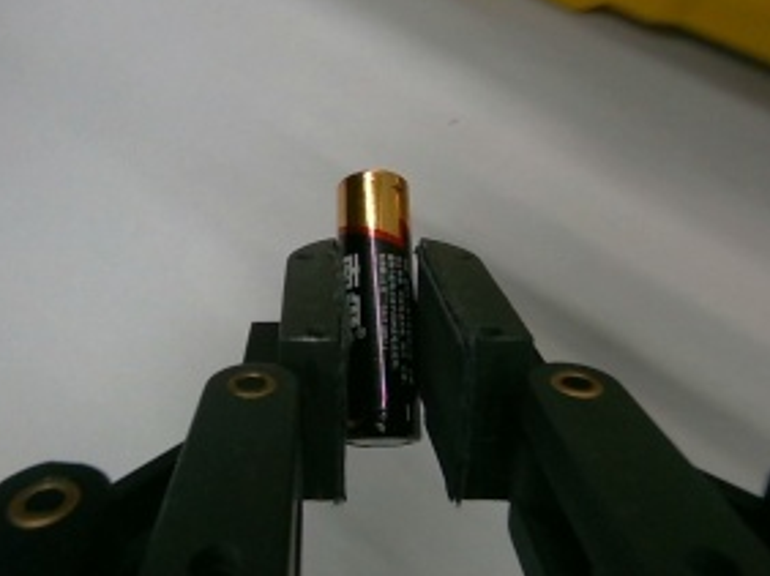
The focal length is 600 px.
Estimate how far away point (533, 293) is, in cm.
15.3
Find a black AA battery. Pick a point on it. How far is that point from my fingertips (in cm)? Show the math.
Where the fingertips would meet: at (373, 288), depth ≈ 11.2 cm
Black AA battery: at (372, 192), depth ≈ 9.3 cm
Ahead = object depth − fingertip depth = 9.3 − 11.2 = -1.9 cm
Right of the fingertips ≈ -0.2 cm
Down from the fingertips ≈ -1.6 cm
Distance = √(ahead² + right² + down²) = √((-1.9)² + (-0.2)² + (-1.6)²) = 2.5 cm
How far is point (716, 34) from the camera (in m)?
0.185
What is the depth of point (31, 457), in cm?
13.6
